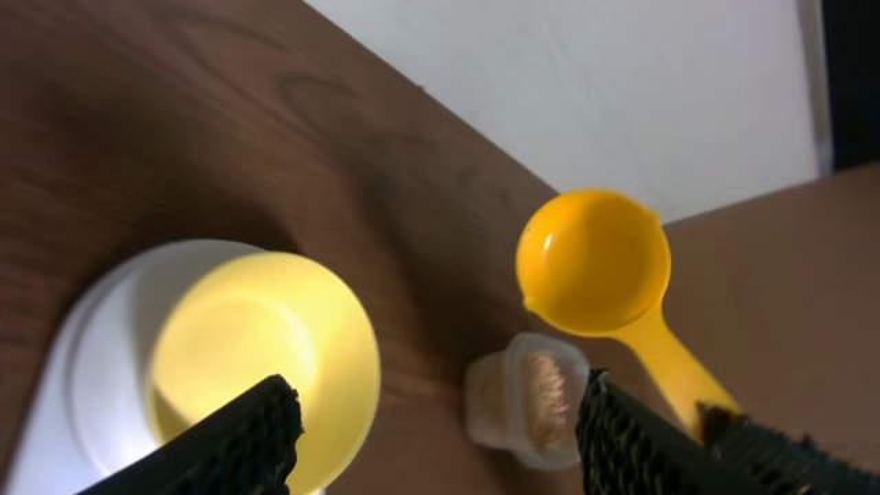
For alignment with the yellow scoop at x=594, y=260, would you move the gripper left or right? Answer in a sentence.

With the gripper as reference, the yellow scoop at x=594, y=260 sits to the right.

Horizontally speaking, is the yellow bowl at x=270, y=318 right of the tool tip? True or false?

false

How far in the gripper's pointing direction does the yellow bowl at x=270, y=318 lie beyond the fingertips? Answer in a sentence.

Counting only the direction the gripper points, the yellow bowl at x=270, y=318 is ahead of the jaw tips by 5.6 inches.

How much more must the gripper move forward for its fingers to be level with the yellow scoop at x=594, y=260? Answer in a sentence.

The gripper's remaining advance to be level with the yellow scoop at x=594, y=260 is 4.4 inches.

